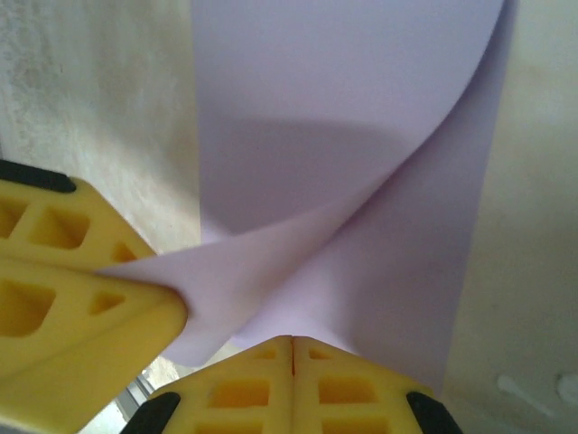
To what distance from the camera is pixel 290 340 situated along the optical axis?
0.086m

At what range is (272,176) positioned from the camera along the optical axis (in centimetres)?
10.9

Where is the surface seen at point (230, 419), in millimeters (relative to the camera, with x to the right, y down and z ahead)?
(-10, 33, 58)

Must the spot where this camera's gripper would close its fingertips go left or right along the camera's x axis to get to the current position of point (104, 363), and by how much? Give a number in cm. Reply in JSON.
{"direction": "left", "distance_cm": 3.8}

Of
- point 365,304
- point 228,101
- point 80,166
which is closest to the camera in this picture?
point 365,304

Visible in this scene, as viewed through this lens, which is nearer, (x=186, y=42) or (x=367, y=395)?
(x=367, y=395)

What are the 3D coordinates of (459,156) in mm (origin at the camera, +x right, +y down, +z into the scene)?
(33, -12, 68)

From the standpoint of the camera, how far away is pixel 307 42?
3.48 inches

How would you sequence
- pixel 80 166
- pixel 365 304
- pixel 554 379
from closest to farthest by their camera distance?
pixel 554 379
pixel 365 304
pixel 80 166

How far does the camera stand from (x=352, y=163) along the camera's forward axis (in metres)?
0.087

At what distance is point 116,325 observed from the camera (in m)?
0.067

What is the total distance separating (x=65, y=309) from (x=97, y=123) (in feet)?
0.574

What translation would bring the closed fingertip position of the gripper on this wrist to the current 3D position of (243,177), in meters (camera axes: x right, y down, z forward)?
(-0.016, -0.050, 0.025)

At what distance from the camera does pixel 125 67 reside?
6.51 inches

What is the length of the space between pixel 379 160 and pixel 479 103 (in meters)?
0.023

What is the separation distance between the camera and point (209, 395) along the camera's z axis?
0.216 feet

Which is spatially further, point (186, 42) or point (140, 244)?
point (186, 42)

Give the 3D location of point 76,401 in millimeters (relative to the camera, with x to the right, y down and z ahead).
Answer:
(-43, 36, 70)

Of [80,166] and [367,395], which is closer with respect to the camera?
[367,395]

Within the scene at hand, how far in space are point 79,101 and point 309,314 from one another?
0.692 feet

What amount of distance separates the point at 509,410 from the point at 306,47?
3.65 inches

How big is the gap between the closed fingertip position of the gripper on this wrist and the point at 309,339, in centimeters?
1.0

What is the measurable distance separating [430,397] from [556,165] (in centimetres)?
4.5

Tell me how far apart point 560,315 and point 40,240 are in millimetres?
103

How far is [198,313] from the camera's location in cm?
9.1

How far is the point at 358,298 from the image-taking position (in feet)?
0.306

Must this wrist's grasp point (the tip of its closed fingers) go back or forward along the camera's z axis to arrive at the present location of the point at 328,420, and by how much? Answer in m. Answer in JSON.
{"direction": "back", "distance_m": 0.036}
